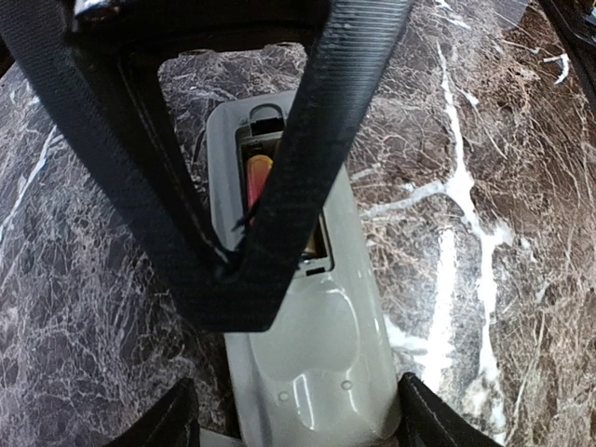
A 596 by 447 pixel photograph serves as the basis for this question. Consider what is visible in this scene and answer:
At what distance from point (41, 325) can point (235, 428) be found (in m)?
0.098

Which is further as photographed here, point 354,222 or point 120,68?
point 354,222

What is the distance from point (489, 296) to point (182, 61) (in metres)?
0.191

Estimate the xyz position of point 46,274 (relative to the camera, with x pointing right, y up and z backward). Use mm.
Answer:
(-114, -23, -117)

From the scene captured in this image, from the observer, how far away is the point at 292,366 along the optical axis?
0.270 ft

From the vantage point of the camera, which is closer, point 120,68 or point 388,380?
point 120,68

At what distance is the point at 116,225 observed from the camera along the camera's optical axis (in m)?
0.124

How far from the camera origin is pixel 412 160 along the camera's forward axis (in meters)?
0.127

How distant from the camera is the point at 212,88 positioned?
0.148 meters

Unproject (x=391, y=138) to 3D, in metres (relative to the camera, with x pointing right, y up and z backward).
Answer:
(0.044, 0.038, -0.131)

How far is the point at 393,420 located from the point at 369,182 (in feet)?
0.284

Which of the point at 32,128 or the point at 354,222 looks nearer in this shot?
the point at 354,222

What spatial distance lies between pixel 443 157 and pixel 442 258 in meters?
0.046

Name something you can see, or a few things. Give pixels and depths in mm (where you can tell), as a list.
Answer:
- small red cylindrical battery [257, 176]
- dark veined marble table [484, 187]: 120 mm
- slim grey-backed plastic remote control [312, 345]: 84 mm

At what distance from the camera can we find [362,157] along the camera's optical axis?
128 mm

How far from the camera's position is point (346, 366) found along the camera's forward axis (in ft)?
0.271

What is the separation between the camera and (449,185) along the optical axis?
122mm

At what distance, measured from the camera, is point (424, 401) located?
0.070 m
